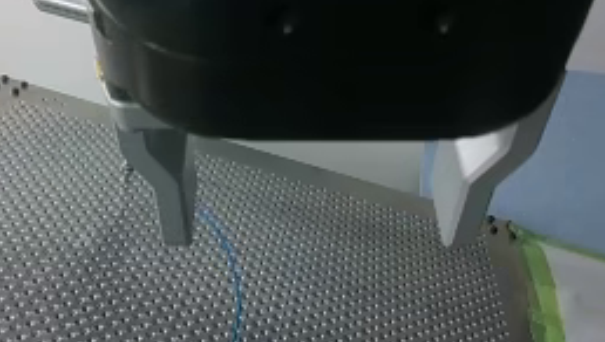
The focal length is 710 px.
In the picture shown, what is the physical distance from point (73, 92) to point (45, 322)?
101.7cm

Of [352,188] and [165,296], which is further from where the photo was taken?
[352,188]

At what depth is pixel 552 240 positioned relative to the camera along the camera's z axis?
1104 mm

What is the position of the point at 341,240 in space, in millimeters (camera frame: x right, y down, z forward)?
(51, 91, 938)

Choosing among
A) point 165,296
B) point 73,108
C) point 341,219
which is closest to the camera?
point 165,296

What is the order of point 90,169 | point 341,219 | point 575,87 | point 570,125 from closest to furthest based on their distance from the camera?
point 90,169 < point 341,219 < point 570,125 < point 575,87

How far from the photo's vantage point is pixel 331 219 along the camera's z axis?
97.4 centimetres

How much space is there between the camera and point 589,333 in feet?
2.989

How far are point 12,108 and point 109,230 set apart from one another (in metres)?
0.310

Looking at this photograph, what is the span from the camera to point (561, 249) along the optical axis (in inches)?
42.79

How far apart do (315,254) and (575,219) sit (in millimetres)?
475

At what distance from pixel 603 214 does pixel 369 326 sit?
539 mm

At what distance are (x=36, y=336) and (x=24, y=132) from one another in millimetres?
396

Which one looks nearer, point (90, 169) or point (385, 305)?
point (385, 305)

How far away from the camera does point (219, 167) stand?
1017 mm

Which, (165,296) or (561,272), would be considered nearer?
(165,296)

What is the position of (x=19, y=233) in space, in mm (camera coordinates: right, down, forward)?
(-313, 69, 774)

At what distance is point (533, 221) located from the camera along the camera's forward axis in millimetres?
1124

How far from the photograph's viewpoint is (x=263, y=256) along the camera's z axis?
860mm

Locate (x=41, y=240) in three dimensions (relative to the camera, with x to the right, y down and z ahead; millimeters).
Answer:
(-289, 76, 773)

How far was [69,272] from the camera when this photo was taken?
73.7cm

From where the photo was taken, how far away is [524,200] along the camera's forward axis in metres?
1.146

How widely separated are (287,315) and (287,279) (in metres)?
0.061
